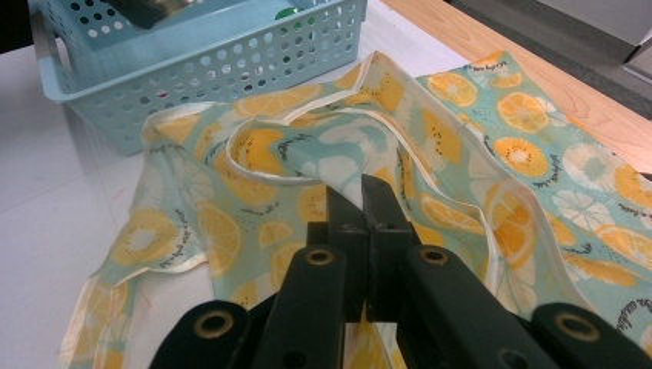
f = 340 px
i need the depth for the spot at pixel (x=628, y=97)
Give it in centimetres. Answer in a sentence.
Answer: The estimated depth of the spot at pixel (x=628, y=97) from the camera is 122 centimetres.
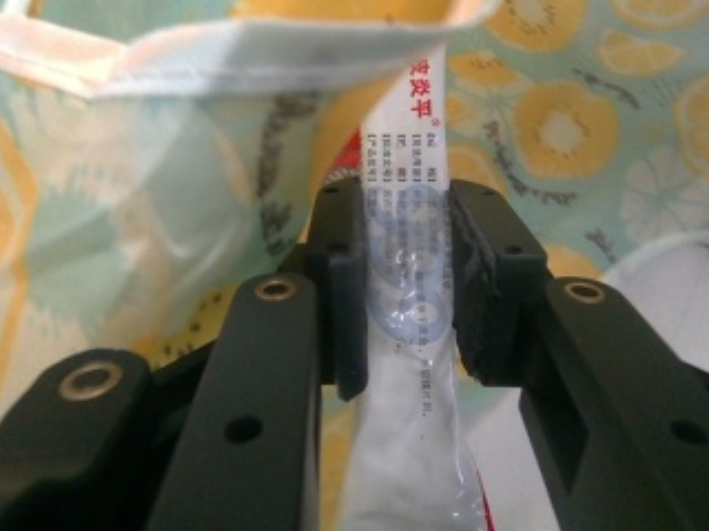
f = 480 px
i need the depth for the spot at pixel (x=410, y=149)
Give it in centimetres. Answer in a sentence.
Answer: The estimated depth of the spot at pixel (x=410, y=149) from the camera is 9 centimetres.
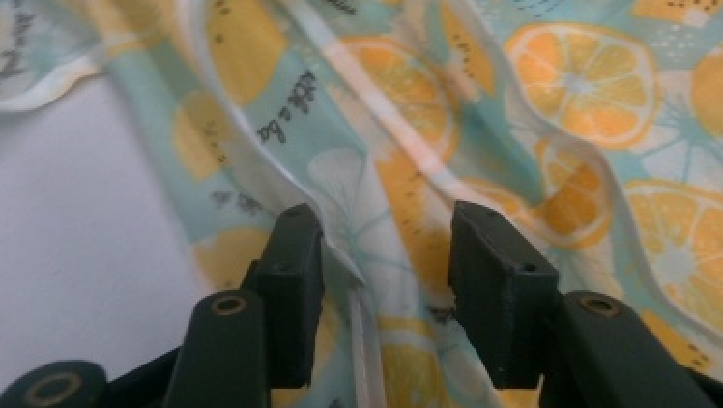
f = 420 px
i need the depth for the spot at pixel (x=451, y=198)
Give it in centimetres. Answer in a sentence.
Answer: The estimated depth of the spot at pixel (x=451, y=198) from the camera is 12 centimetres.
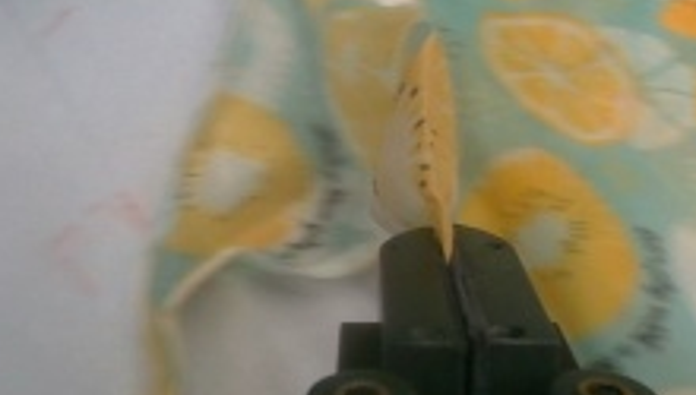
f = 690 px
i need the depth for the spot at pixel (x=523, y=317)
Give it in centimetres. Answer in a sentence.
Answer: The estimated depth of the spot at pixel (x=523, y=317) from the camera is 8 centimetres.
